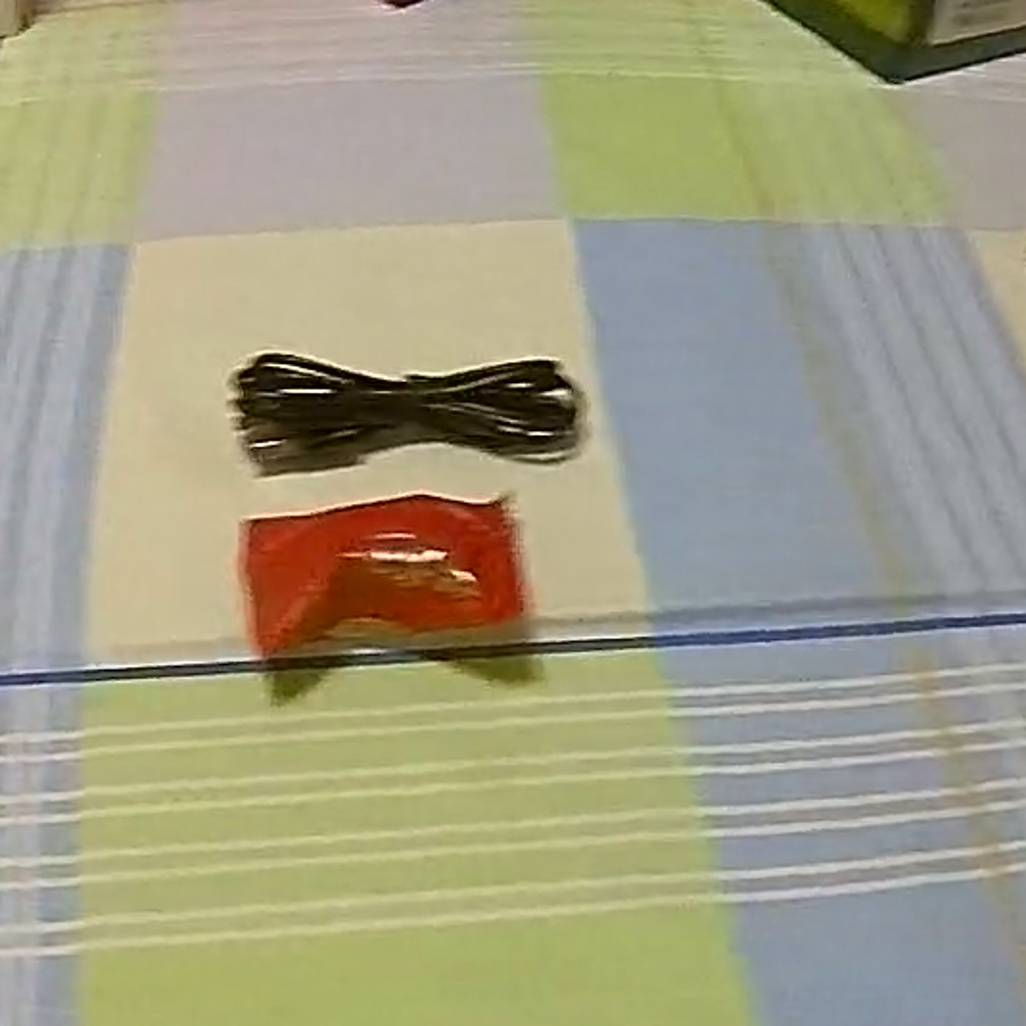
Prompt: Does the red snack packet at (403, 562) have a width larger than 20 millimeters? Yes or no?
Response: Yes

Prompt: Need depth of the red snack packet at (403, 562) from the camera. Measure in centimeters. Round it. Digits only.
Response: 33

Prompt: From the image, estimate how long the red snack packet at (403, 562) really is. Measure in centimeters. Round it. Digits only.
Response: 7

